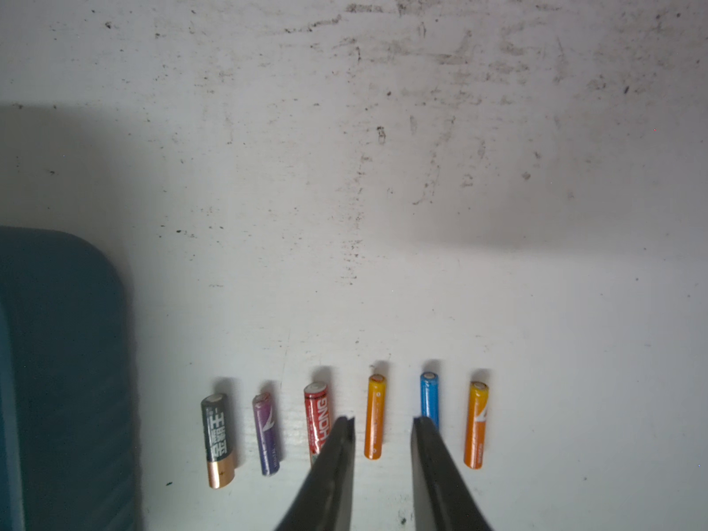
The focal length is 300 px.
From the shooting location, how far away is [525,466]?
163 mm

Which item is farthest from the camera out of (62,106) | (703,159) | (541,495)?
(62,106)

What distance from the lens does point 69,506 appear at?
14.9cm

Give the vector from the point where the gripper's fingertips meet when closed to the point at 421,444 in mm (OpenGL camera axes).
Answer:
(10, 6, 16)

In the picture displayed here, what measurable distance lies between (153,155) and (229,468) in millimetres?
175

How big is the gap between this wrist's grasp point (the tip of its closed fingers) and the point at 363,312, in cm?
7.8

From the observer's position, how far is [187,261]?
7.16 inches

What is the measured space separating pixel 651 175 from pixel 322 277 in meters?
0.178

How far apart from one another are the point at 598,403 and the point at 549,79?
16.3 centimetres

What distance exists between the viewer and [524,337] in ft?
0.514

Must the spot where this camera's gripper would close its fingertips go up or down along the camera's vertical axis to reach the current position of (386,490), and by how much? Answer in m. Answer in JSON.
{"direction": "down", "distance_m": 0.074}

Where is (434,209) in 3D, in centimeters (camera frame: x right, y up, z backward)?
(4.4, 2.8, -15.8)

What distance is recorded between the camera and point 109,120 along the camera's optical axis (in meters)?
0.182

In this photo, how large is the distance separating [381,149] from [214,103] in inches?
3.78

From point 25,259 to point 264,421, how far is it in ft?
0.424

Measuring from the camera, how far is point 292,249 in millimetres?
172

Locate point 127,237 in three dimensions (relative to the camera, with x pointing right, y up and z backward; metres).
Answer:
(-0.133, 0.015, -0.186)

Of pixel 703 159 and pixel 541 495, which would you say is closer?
pixel 703 159

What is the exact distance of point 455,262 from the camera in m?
0.159

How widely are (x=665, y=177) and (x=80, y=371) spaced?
306mm

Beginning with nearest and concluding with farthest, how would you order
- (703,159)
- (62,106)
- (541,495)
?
(703,159)
(541,495)
(62,106)

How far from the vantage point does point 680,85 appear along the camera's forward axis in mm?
135

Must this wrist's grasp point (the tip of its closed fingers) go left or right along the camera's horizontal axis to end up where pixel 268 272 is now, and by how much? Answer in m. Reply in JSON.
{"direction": "left", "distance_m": 0.056}

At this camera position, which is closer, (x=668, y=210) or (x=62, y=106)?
(x=668, y=210)

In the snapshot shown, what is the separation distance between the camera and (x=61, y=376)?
147mm

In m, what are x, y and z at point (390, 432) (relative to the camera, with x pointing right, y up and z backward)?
(0.022, -0.090, -0.172)

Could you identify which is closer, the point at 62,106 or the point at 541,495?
the point at 541,495
